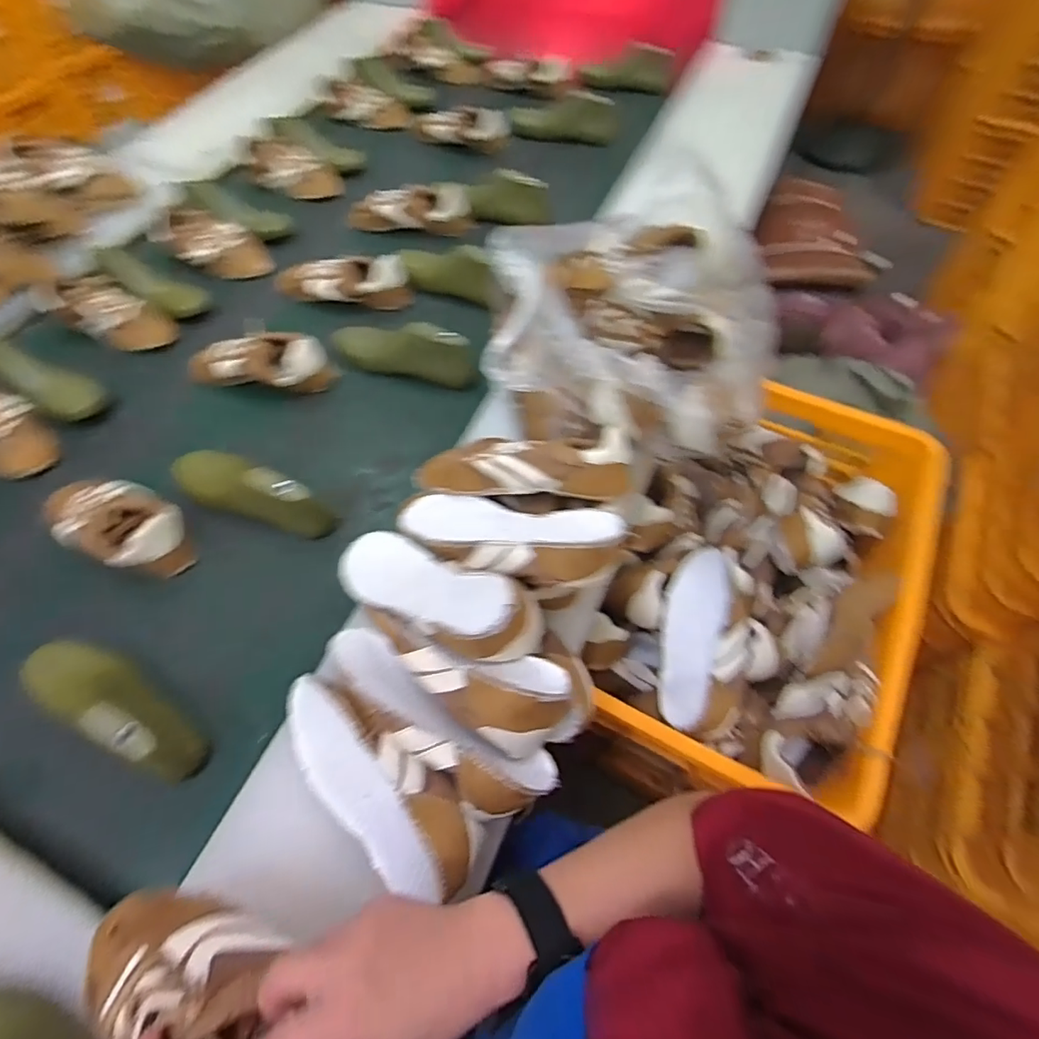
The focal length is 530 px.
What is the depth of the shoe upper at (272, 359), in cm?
81.7
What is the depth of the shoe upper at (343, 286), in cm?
92.8
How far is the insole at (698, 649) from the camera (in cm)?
70.0
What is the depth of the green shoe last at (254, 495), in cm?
68.8
